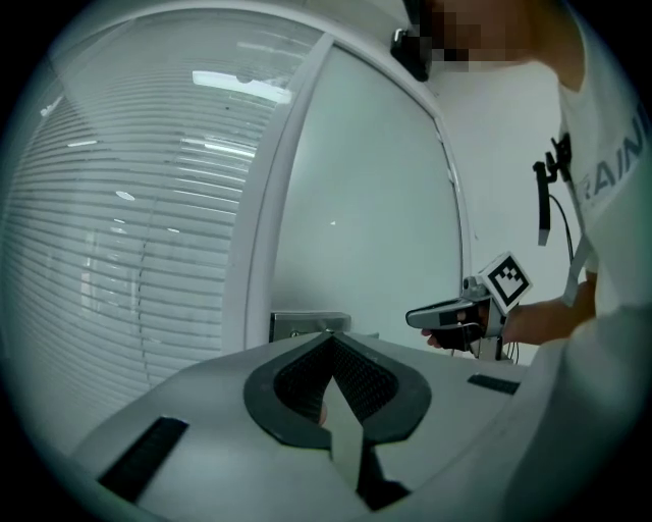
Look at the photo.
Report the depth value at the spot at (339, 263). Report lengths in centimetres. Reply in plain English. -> The distance between the lens and the spot at (339, 263) is 34cm.
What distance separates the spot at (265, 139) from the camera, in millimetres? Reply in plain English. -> The depth of the spot at (265, 139) is 244mm.
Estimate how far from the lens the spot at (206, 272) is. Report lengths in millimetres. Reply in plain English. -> Looking through the camera, the spot at (206, 272) is about 203mm away.
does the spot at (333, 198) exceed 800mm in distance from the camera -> No
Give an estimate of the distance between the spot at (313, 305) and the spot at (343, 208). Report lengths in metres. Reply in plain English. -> distance from the spot at (313, 305) to the spot at (343, 208) is roughly 0.23m
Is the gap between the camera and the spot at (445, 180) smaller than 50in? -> Yes
